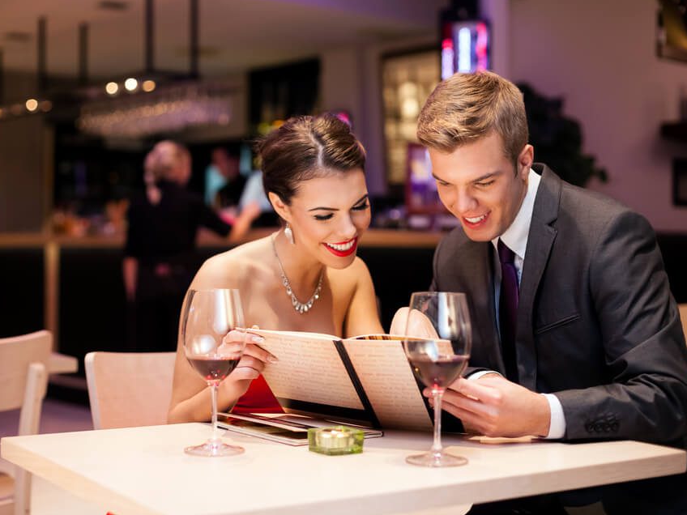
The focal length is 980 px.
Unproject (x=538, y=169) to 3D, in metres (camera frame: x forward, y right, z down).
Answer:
(2.06, 0.41, -0.18)

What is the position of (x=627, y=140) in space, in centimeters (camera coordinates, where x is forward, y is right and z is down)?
(767, 220, -91)

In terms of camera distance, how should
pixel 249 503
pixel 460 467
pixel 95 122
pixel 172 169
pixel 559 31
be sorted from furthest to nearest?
pixel 95 122 > pixel 559 31 > pixel 172 169 > pixel 460 467 > pixel 249 503

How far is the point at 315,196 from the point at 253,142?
38 cm

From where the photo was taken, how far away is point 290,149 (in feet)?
7.19

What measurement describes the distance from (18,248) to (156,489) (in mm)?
7412

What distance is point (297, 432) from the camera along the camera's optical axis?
66.0 inches

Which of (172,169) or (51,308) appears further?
(51,308)

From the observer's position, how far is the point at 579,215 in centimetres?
185

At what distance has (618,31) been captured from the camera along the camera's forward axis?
748 centimetres

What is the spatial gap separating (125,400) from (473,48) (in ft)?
16.4

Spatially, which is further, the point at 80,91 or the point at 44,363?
the point at 80,91

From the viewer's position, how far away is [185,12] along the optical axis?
8239 millimetres

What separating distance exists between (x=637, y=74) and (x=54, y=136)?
294 inches

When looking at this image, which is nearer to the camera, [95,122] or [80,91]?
[80,91]

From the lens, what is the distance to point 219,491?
1247 mm

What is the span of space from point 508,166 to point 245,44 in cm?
812

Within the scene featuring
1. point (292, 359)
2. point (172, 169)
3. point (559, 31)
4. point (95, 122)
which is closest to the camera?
point (292, 359)

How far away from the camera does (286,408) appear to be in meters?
1.90

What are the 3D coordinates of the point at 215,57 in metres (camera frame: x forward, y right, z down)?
(10.33, -1.35, -2.10)

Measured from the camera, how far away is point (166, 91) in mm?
8447

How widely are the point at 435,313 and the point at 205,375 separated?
39 centimetres

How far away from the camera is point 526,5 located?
287 inches
